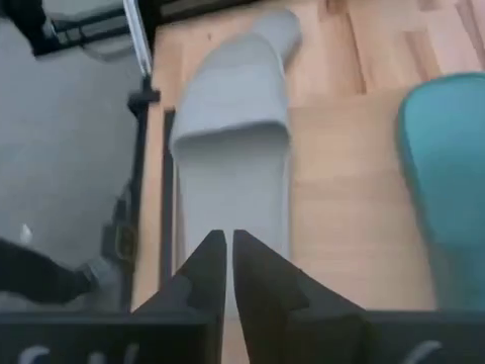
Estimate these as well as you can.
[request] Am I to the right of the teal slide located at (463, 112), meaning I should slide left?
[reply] nope
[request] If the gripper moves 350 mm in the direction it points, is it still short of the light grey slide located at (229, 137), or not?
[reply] nope
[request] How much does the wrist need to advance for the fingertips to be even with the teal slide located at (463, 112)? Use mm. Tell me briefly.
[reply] About 145 mm.
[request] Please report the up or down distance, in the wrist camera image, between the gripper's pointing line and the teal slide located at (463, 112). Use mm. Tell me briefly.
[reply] I'd say 21 mm up.
